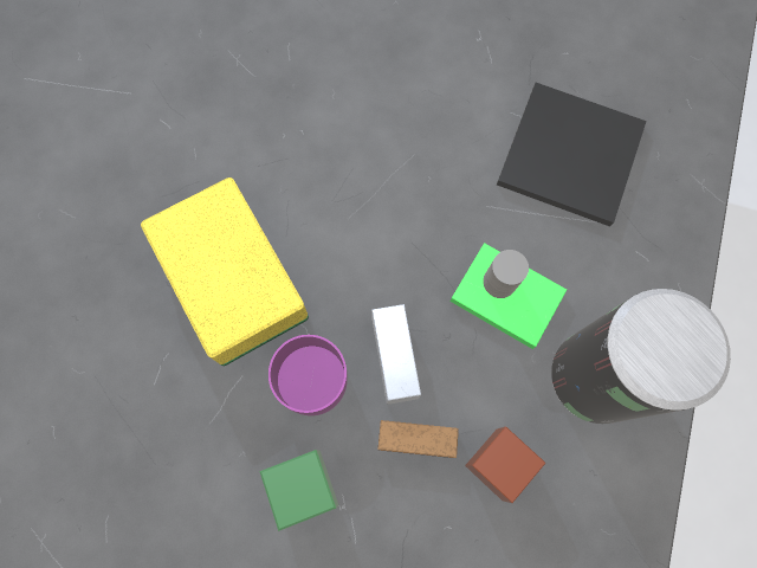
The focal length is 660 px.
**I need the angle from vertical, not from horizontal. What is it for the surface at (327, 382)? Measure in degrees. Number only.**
90

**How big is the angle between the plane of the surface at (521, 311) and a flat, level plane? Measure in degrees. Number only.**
0

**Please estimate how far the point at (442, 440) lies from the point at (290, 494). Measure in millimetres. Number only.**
106

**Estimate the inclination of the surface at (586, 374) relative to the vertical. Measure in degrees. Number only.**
0

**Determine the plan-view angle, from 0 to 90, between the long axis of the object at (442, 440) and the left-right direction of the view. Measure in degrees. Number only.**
6

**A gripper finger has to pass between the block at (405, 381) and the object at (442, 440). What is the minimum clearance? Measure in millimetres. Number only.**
12

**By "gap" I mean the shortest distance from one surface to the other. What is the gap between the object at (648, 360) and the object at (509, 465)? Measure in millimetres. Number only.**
43

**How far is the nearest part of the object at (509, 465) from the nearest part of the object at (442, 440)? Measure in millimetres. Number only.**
9

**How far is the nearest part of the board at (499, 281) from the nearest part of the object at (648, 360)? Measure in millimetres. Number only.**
15

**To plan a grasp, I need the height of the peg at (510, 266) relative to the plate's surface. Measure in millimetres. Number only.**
37

